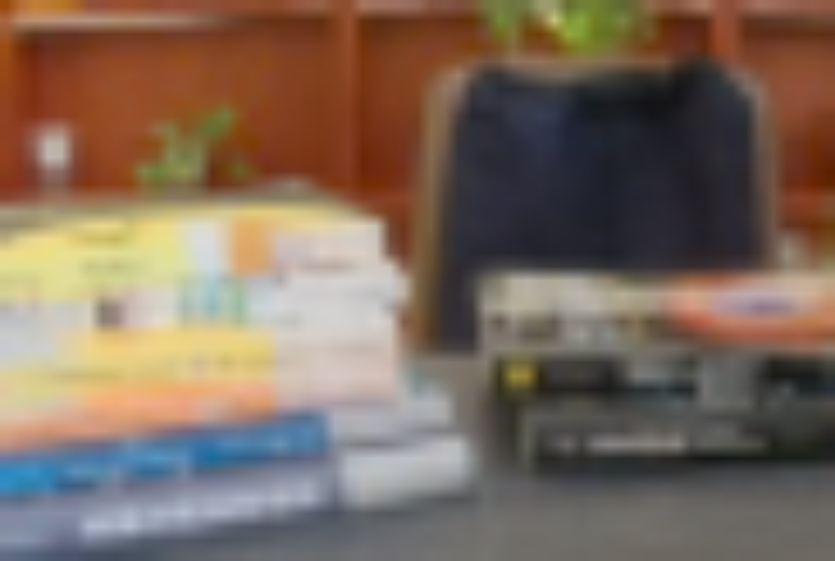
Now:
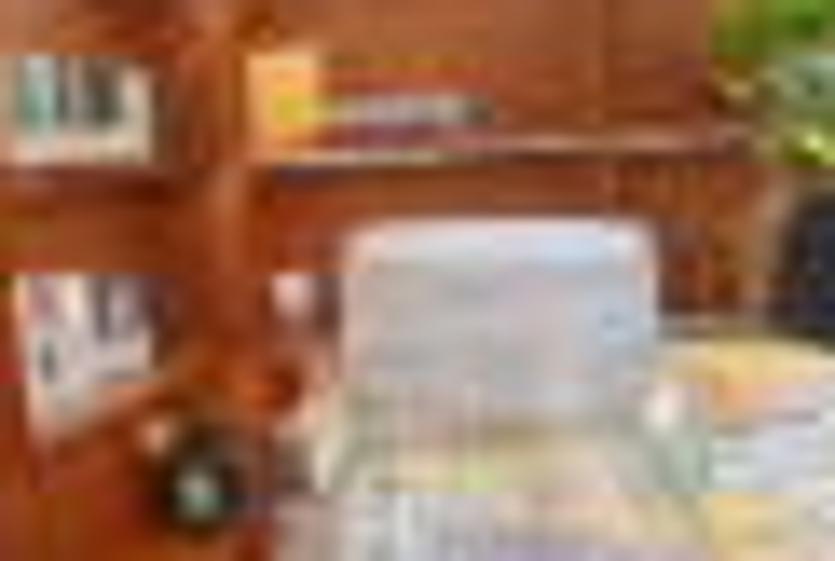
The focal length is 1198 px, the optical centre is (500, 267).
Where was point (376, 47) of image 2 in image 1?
out of view
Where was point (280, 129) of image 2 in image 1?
out of view
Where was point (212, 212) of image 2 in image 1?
out of view
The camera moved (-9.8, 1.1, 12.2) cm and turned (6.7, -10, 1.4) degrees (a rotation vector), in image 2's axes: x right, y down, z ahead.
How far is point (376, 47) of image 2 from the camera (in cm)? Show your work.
Same point in image 1: out of view, so can't triangulate
Depth by eye ~ 265.5 cm
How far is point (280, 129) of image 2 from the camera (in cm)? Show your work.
Same point in image 1: out of view, so can't triangulate
Depth by eye ~ 257.6 cm
